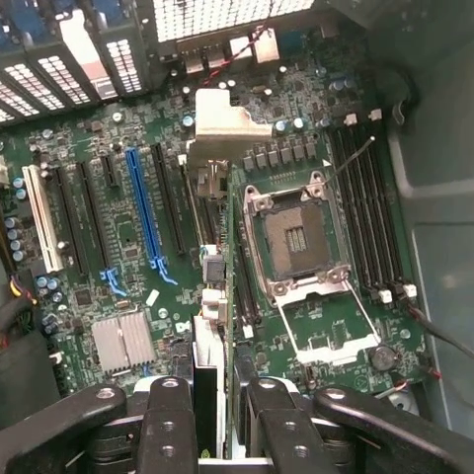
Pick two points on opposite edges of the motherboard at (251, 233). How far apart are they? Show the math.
Physical size ≈ 30.6 cm
Endpoints: (35, 286), (397, 199)
Size in pixels = √((397 − 35)² + (286 − 199)²) = 372 px
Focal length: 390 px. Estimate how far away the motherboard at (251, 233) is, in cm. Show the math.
Distance from the camera = focal length × physical size ÷ size in pixels = 390 × 30.6 ÷ 372 = 32.1 cm
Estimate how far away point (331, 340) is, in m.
0.327
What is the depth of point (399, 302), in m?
0.317
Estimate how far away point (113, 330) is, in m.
0.314
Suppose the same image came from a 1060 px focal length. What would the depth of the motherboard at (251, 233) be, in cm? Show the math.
Distance from the camera = focal length × physical size ÷ size in pixels = 1060 × 30.6 ÷ 372 = 87.2 cm
